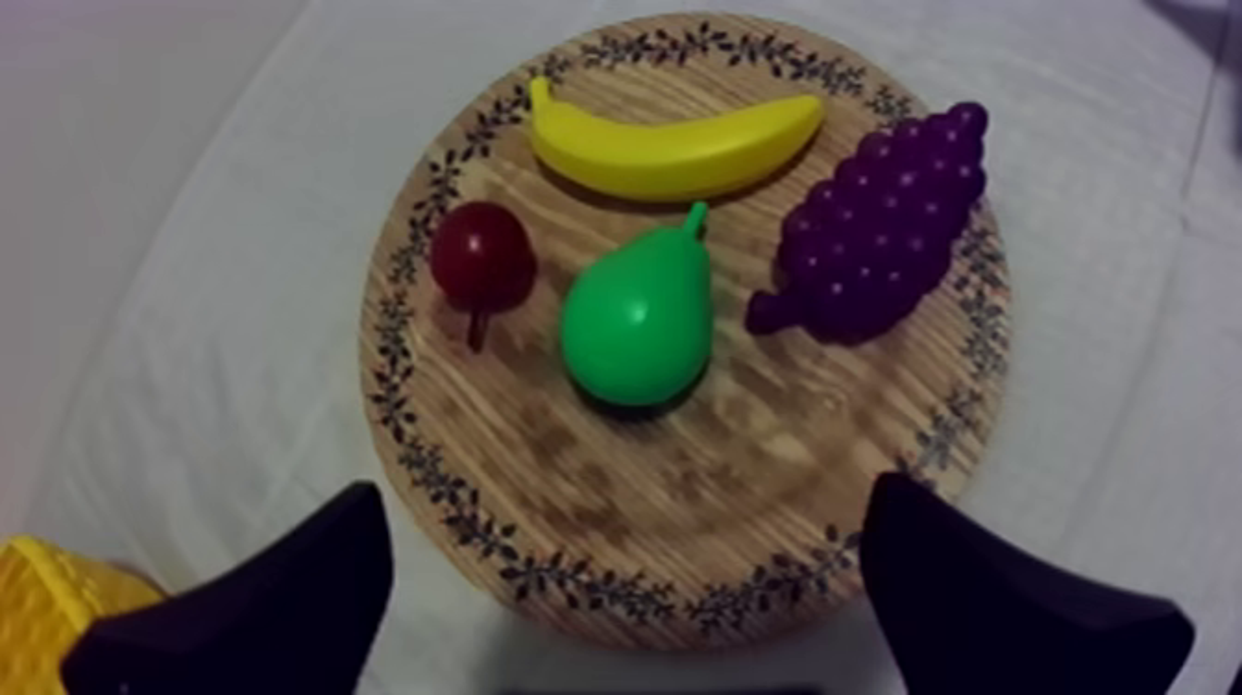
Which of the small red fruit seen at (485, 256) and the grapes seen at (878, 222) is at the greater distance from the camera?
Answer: The small red fruit
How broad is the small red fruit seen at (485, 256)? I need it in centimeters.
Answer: 4.8 cm
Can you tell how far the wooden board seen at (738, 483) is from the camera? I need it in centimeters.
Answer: 31.8 cm
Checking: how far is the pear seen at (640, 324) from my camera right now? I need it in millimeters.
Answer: 286 mm
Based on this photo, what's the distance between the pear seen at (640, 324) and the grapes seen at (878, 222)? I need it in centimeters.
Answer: 10.7 cm
